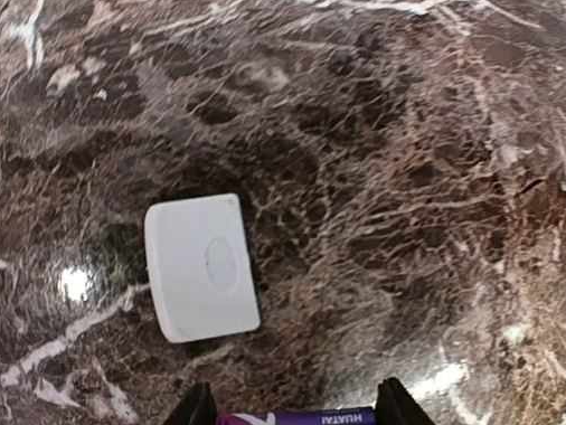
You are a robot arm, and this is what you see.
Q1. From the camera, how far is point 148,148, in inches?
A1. About 5.5 in.

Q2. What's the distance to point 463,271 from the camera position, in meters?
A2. About 0.143 m.

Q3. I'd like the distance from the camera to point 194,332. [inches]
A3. About 4.9 in.

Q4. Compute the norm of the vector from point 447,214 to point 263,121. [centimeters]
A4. About 8.3 cm.

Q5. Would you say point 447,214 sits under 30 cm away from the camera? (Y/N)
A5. Y.

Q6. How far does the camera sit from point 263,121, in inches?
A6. About 5.7 in.

